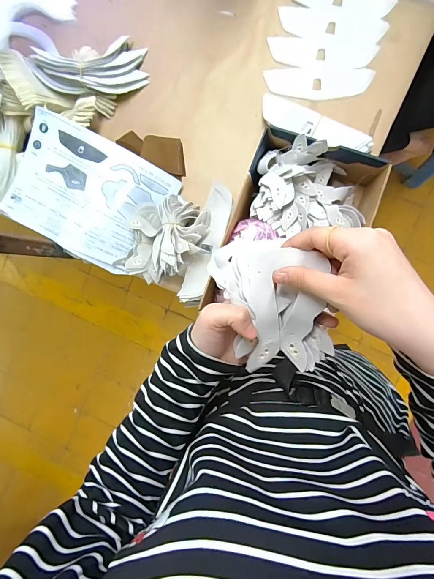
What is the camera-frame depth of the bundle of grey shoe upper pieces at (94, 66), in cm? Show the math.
Opposite edges: (31, 69), (147, 53)
True size parallel to the image plane: about 22.4 cm
Size in pixels = sqrt((147 - 31)^2 + (69 - 53)^2) = 117 px
Focal length: about 330 px
Depth = focal length * true size / size in pixels = 330 * 22.4 / 117 = 63.2 cm
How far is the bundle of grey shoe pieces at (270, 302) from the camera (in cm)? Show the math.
Opposite edges: (253, 241), (253, 372)
True size parallel to the image plane: about 12.6 cm
Size in pixels = 372 - 241 = 131 px
Depth = focal length * true size / size in pixels = 330 * 12.6 / 131 = 31.7 cm
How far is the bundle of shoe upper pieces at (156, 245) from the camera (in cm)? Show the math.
Opposite edges: (187, 202), (148, 284)
True size parallel to the image plane: about 16.6 cm
Size in pixels = sqrt((187 - 148)^2 + (284 - 202)^2) = 91 px
Depth = focal length * true size / size in pixels = 330 * 16.6 / 91 = 60.2 cm
